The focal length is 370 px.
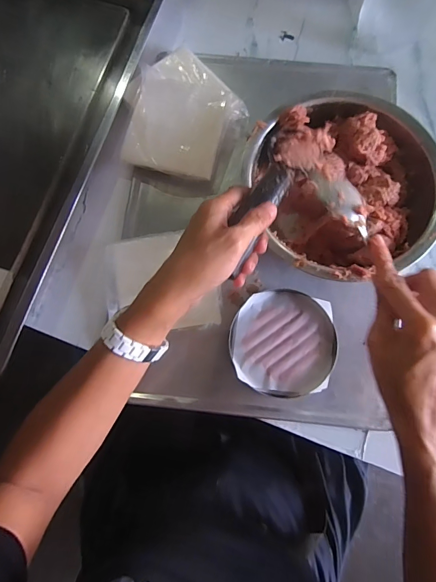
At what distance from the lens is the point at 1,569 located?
24.4cm

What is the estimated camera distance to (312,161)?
1.043 feet

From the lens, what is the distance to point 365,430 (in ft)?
1.352

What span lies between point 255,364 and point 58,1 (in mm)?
581

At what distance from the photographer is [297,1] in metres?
0.492

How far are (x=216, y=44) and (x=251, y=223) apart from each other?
0.357 metres

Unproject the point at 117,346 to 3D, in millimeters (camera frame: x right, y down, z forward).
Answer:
(-75, 40, 285)

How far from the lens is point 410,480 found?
1.035ft

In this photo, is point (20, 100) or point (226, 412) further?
point (20, 100)

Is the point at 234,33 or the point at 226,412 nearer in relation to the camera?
the point at 226,412

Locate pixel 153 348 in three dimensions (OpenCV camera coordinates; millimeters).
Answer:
(-51, 44, 302)

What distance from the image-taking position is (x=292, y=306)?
16.69 inches

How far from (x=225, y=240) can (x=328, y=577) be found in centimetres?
38.3

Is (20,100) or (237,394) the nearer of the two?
(237,394)

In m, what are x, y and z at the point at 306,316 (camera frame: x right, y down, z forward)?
(0.101, 0.027, 0.422)

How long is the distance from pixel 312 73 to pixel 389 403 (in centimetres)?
43.0

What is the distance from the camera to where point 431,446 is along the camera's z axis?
0.294m

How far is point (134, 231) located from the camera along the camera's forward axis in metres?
0.445

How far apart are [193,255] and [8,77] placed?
0.435 metres

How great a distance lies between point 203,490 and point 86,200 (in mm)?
355

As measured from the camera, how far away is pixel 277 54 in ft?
1.573
